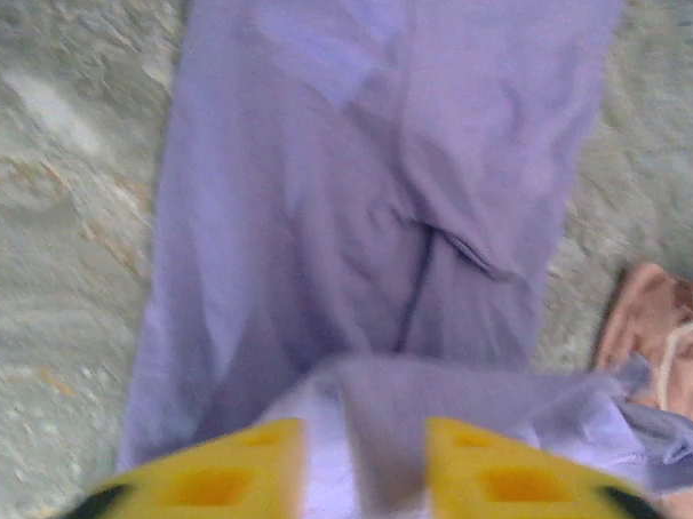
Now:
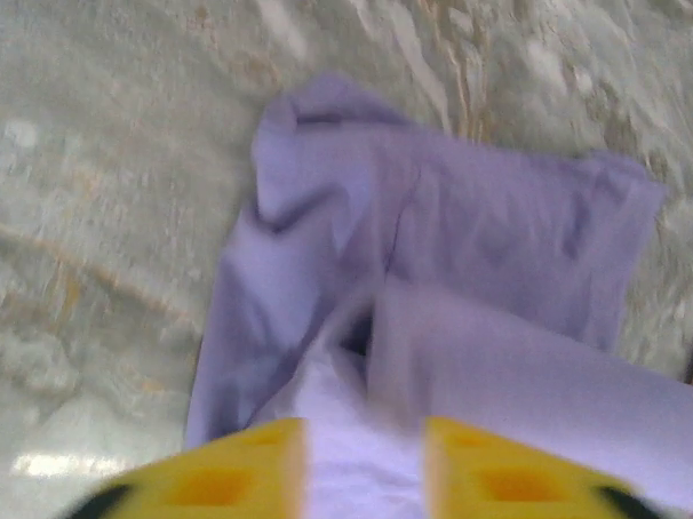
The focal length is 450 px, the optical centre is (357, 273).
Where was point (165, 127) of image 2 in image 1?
out of view
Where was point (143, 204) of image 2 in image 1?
out of view
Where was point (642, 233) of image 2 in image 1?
[526, 281]
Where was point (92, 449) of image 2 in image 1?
out of view
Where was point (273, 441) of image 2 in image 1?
on the gripper
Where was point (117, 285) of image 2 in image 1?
out of view
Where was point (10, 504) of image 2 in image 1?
out of view
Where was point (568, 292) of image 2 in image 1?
[459, 358]
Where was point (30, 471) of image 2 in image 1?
out of view
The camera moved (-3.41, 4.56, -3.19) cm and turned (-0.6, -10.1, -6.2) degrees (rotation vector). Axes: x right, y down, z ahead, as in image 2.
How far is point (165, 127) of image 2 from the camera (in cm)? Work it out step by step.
In image 1: out of view, so can't triangulate
Estimated depth ≈ 18.8 cm
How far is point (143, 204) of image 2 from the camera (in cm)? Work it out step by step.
In image 1: out of view, so can't triangulate
Estimated depth ≈ 18.9 cm
